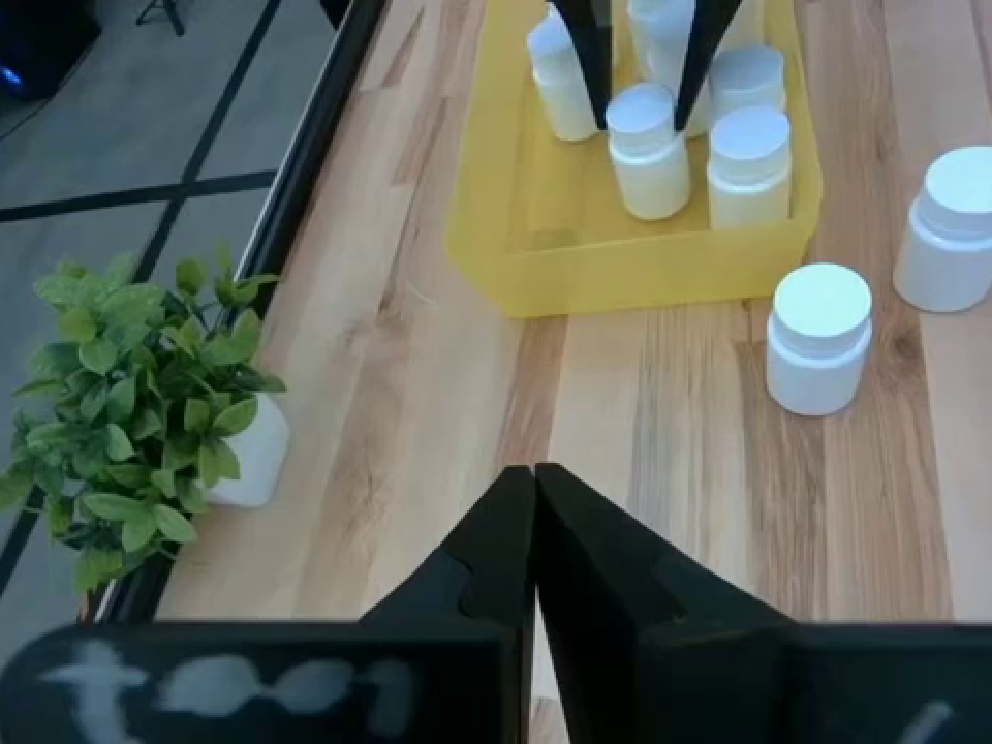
**Question:** Suppose this photo were printed on window glass so it reads correctly from indoors. Seen from indoors, is the cap at <972, 199> to the right or left of the pill bottle at <751, 166>?
**Answer:** Right

**Question:** A lid slides in horizontally and hides the pill bottle at <751, 166> only after hiding the cap at <972, 199>. From which side of the image does it enter: right or left?
**Answer:** Right

